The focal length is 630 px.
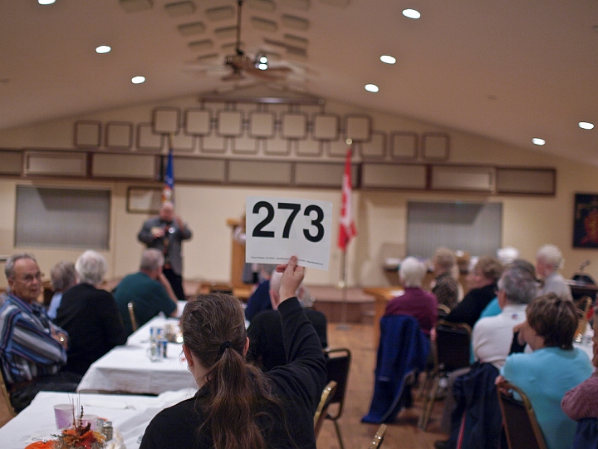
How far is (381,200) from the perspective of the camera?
10.6 meters

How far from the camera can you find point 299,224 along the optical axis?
1.94 meters

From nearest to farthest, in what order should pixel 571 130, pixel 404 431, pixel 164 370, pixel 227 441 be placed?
1. pixel 227 441
2. pixel 164 370
3. pixel 404 431
4. pixel 571 130

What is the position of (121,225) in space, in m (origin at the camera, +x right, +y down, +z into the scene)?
(-2.98, 0.02, 10.52)

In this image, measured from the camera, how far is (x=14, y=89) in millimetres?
7070

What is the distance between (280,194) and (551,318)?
7968mm

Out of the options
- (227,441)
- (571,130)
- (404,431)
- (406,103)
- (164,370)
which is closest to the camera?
(227,441)

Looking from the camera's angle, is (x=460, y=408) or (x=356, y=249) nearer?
(x=460, y=408)

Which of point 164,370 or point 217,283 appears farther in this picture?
point 217,283

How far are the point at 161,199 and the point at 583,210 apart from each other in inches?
278

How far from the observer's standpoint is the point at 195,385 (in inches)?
60.4

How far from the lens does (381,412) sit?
4.84 metres

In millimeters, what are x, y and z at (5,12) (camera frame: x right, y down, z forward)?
(-2380, -1720, 5070)

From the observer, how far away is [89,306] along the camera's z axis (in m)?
3.58

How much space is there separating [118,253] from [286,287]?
923 centimetres

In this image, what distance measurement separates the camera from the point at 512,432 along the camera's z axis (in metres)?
2.73

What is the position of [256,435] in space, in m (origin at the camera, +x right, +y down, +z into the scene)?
(-0.09, 0.47, 1.38)

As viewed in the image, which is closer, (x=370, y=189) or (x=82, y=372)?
(x=82, y=372)

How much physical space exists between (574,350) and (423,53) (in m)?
4.34

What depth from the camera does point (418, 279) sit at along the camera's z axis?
16.5ft

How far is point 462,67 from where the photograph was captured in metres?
6.52

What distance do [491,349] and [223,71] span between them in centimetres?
580

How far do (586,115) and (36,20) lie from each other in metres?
5.59
